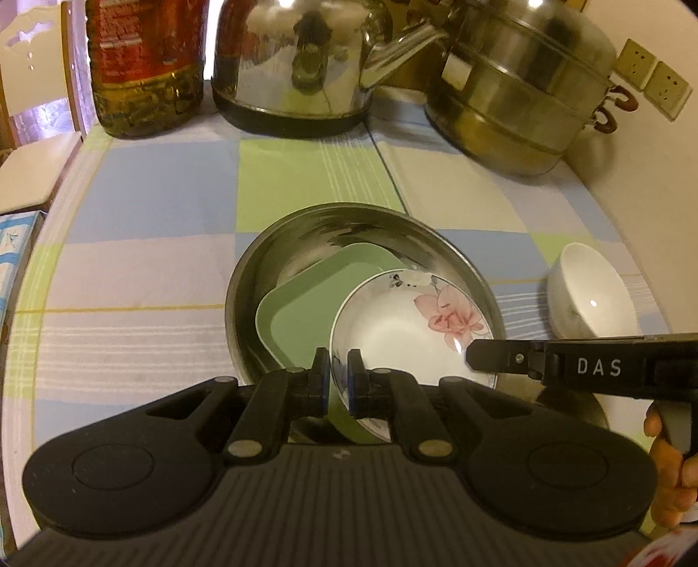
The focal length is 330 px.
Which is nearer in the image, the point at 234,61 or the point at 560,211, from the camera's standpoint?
the point at 234,61

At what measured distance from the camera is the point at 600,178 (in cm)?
47.9

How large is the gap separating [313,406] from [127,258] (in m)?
0.230

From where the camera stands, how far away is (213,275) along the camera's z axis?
249 mm

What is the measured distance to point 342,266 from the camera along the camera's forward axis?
271mm

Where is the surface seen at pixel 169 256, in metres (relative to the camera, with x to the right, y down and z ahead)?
(-0.145, -0.017, 0.248)

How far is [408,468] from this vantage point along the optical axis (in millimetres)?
53

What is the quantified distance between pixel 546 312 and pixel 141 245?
1.332 feet

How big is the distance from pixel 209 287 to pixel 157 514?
221 mm

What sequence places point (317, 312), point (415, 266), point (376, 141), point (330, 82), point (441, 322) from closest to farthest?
point (441, 322) < point (317, 312) < point (415, 266) < point (330, 82) < point (376, 141)

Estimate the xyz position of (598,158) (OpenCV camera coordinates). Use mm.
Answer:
(526, -239, 474)

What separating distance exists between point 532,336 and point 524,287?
2.35 inches

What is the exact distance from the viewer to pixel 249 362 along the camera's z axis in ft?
0.619

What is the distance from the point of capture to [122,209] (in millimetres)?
262

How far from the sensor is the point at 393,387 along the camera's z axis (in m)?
0.095

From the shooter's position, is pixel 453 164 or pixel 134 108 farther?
pixel 453 164

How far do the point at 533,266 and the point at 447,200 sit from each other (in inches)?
5.17

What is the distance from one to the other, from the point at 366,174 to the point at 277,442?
0.342 m

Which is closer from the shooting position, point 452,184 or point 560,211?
point 452,184

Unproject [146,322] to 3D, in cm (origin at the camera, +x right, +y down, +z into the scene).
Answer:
(-14.6, 3.5, 21.2)

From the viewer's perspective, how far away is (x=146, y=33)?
0.718 ft

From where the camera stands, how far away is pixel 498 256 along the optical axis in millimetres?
330

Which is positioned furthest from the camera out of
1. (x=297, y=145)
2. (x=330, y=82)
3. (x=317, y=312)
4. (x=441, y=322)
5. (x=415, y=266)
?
(x=297, y=145)
